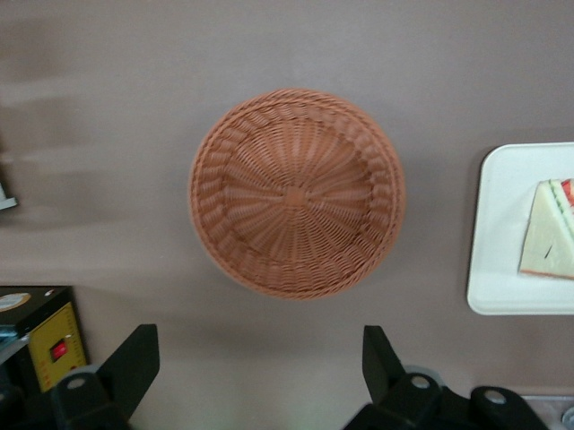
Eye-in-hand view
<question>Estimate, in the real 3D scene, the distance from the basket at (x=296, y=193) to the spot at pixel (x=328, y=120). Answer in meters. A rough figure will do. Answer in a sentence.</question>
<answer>The actual distance between the basket at (x=296, y=193) and the spot at pixel (x=328, y=120) is close to 0.11 meters.</answer>
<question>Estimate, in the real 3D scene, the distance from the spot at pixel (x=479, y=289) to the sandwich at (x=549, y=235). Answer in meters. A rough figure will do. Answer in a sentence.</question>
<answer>The actual distance between the spot at pixel (x=479, y=289) and the sandwich at (x=549, y=235) is close to 0.13 meters.</answer>
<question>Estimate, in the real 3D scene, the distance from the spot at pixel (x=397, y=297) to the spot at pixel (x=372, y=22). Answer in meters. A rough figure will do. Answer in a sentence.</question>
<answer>The actual distance between the spot at pixel (x=397, y=297) and the spot at pixel (x=372, y=22) is close to 0.41 meters.</answer>
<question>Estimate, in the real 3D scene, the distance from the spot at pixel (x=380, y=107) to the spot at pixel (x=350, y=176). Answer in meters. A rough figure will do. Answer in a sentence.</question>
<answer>The actual distance between the spot at pixel (x=380, y=107) and the spot at pixel (x=350, y=176) is close to 0.10 meters.</answer>
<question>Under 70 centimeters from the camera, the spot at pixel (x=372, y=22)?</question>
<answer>yes</answer>
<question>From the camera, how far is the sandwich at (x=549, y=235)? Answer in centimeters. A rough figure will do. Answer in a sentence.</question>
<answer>Seen from the camera, the sandwich at (x=549, y=235) lies at a depth of 47 centimeters.</answer>
